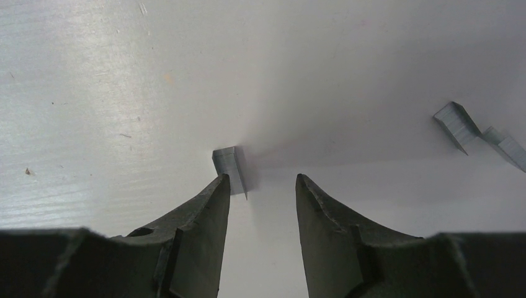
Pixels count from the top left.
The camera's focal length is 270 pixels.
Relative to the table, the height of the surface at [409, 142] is 0.0 centimeters.
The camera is 13.4 centimeters above the table.
